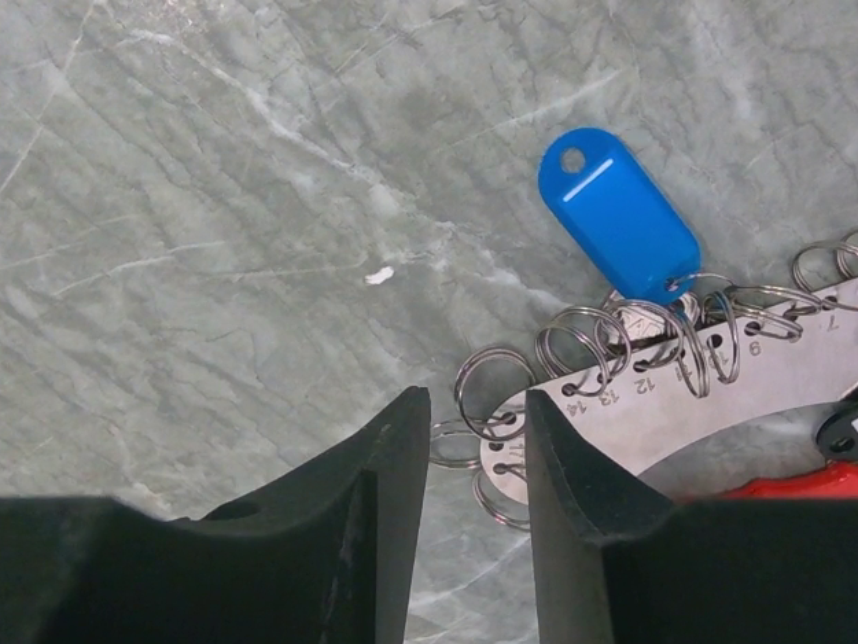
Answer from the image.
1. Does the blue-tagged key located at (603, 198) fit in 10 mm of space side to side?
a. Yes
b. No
b
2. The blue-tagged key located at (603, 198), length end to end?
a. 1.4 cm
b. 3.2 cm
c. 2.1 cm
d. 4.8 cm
d
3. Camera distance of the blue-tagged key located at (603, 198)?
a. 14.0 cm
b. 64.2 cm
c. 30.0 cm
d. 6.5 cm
a
